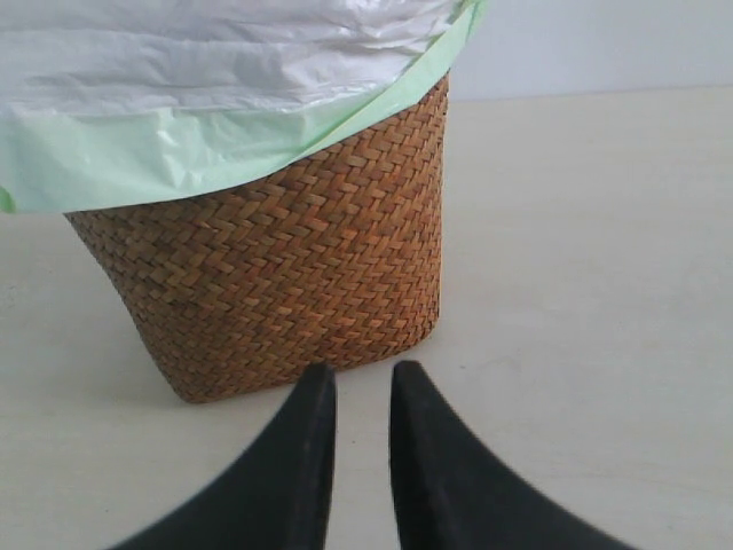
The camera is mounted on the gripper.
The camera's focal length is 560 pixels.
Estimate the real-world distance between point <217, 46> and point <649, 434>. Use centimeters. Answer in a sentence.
The estimated distance from point <649, 434> to point <217, 46> is 26.3 cm.
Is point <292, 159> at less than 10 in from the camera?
yes
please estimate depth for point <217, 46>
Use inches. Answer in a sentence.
Point <217, 46> appears at a camera distance of 7.8 in.
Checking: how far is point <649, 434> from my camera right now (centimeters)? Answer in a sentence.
In this image, the depth of point <649, 434> is roughly 28.0 cm.
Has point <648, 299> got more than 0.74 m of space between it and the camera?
no
